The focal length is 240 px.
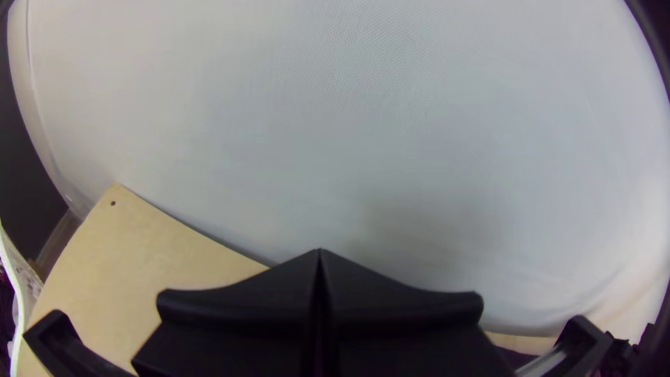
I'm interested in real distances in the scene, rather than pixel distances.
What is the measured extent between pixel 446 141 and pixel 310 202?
10.1 cm

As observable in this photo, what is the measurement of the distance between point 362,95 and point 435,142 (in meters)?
0.048

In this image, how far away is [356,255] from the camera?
0.680 ft

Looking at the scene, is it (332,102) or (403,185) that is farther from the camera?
(403,185)

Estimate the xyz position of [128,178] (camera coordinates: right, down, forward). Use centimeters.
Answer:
(-21.8, -1.7, 21.4)

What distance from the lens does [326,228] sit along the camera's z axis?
19.0 centimetres

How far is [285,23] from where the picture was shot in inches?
3.64

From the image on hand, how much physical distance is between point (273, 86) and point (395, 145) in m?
0.073

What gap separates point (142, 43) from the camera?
10.4 centimetres

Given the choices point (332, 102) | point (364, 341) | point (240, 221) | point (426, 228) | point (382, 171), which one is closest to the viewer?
point (364, 341)

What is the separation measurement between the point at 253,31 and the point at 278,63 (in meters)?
0.022

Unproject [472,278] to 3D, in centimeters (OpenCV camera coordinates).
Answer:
(15.8, 8.8, 20.0)

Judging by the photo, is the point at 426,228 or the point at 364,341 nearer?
the point at 364,341

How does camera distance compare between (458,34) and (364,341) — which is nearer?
(364,341)

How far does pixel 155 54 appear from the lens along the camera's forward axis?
0.110m

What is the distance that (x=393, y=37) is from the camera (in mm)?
88

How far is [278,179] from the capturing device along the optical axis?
16.5 centimetres

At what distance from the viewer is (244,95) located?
4.92 inches

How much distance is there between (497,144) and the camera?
0.352 feet

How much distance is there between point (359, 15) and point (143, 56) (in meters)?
0.140

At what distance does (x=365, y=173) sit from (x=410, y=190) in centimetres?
3.2

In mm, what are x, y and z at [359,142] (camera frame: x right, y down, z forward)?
(23, -28, 131)

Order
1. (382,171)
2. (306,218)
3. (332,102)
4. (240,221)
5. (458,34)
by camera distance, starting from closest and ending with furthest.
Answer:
(458,34) < (332,102) < (382,171) < (306,218) < (240,221)
